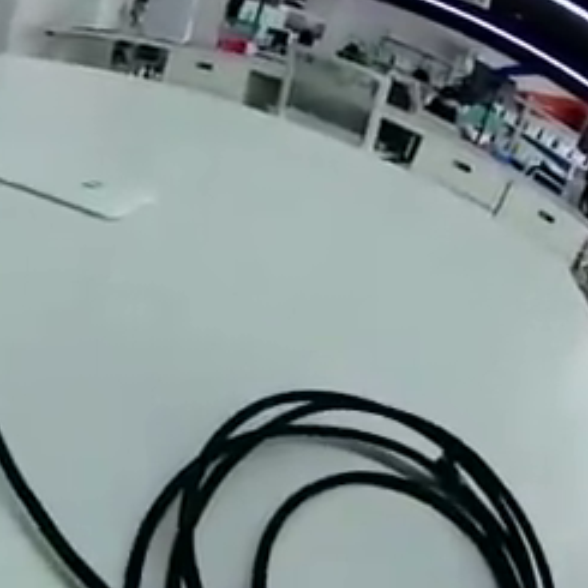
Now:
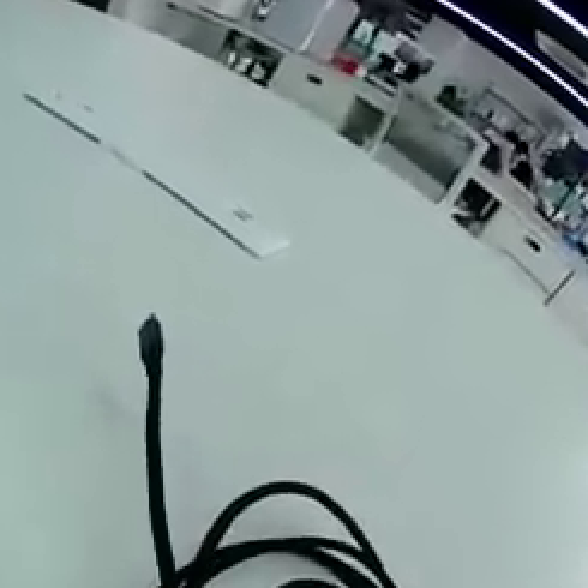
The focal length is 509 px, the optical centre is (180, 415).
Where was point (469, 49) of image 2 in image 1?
[355, 2]
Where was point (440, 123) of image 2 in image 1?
[344, 77]
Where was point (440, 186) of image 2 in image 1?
[355, 135]
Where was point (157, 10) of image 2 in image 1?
[37, 40]
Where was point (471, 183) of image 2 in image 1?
[385, 124]
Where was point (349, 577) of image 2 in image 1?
moved
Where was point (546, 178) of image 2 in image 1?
[462, 106]
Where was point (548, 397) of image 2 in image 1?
[513, 298]
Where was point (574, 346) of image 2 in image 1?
[529, 246]
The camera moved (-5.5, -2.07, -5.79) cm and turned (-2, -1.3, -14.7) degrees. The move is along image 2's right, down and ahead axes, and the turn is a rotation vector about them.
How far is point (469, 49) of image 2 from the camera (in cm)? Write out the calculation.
Match in image 1: (355, 2)
Lens distortion: too large to triangulate
Depth ~ 438.0 cm
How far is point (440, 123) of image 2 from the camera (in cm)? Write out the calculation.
Match in image 1: (344, 77)
Lens distortion: too large to triangulate
Depth ~ 158.3 cm
